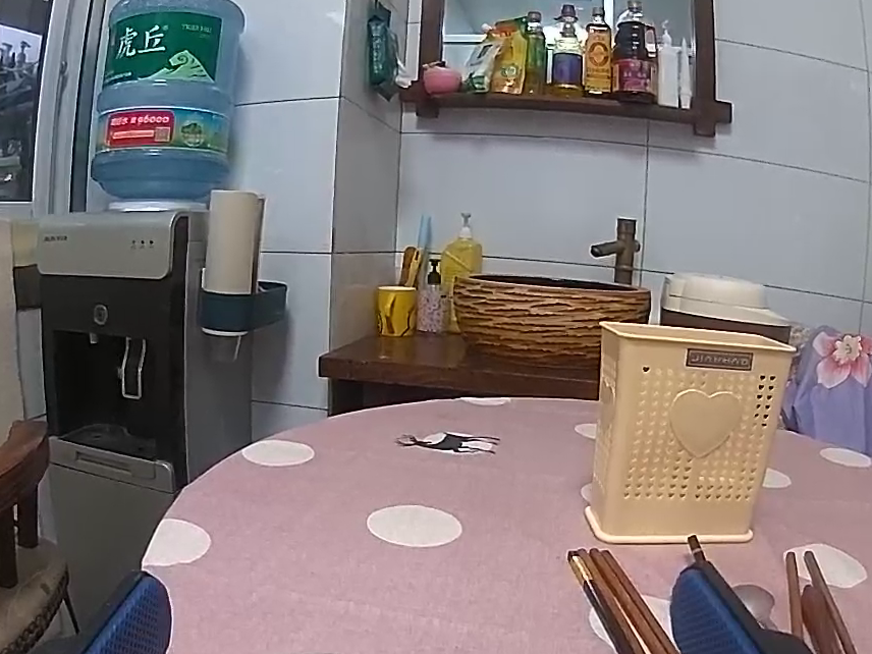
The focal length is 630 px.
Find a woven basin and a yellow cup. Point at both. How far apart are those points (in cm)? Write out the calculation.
Woven basin: at (523, 318), depth ~ 106.3 cm
Yellow cup: at (398, 304), depth ~ 136.2 cm
Offset across the image ~ 23.4 cm
Depth offset = 136.2 - 106.3 = 29.9 cm
Straight-line distance = sqrt(offset across the image**2 + depth offset**2) = sqrt(23.4**2 + 29.9**2) = 38.0 cm
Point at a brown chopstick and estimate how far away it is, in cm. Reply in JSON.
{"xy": [613, 575], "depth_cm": 38.9}
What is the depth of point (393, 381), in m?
1.10
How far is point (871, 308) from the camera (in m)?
1.27
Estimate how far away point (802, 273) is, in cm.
130.0
